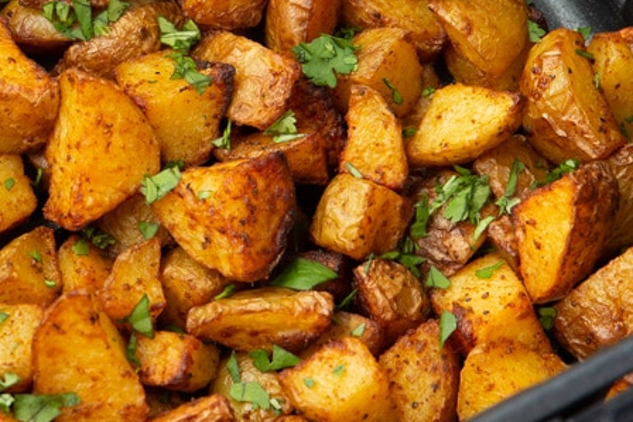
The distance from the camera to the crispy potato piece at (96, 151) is 0.584 m.
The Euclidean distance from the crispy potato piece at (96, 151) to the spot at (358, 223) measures 0.056 m.
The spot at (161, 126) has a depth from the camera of 0.597 m.
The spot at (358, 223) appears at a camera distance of 0.589 m.
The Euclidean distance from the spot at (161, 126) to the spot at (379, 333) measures 0.062 m.
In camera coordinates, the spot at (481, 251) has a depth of 0.602 m.
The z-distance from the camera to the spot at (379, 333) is 0.589 m.
